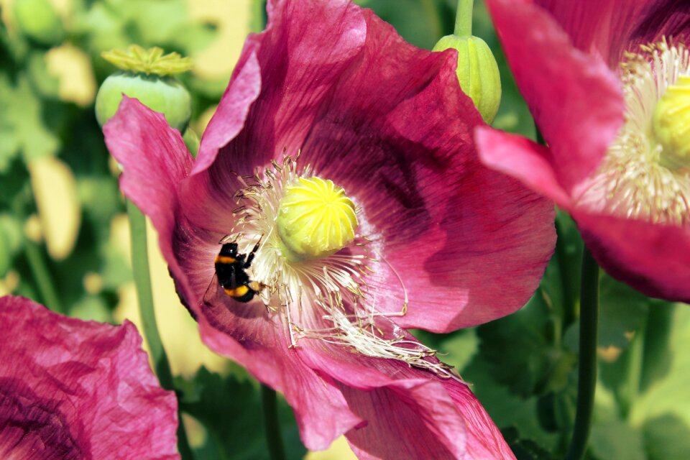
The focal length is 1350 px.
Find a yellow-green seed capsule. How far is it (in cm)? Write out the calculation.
Position in the image: (476, 72)
Opposite edges: (456, 35), (495, 116)
Size in pixels = √((495 - 456)² + (116 - 35)²) = 90 px
Physical size ≈ 2.3 cm
Depth = focal length × physical size / size in pixels = 1350 × 2.3 / 90 = 34.5 cm
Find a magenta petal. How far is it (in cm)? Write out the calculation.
Position in the image: (428, 189)
Opposite edges: (367, 12), (497, 316)
Size in pixels = √((497 - 367)² + (316 - 12)²) = 331 px
Physical size ≈ 8.6 cm
Depth = focal length × physical size / size in pixels = 1350 × 8.6 / 331 = 35.1 cm
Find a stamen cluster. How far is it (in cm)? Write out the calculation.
Position in the image: (322, 279)
Opposite edges: (238, 190), (456, 378)
Size in pixels = √((456 - 238)² + (378 - 190)²) = 288 px
Physical size ≈ 8.0 cm
Depth = focal length × physical size / size in pixels = 1350 × 8.0 / 288 = 37.5 cm
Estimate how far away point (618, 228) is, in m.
0.282
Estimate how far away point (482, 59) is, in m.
0.342
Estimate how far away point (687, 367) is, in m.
0.473
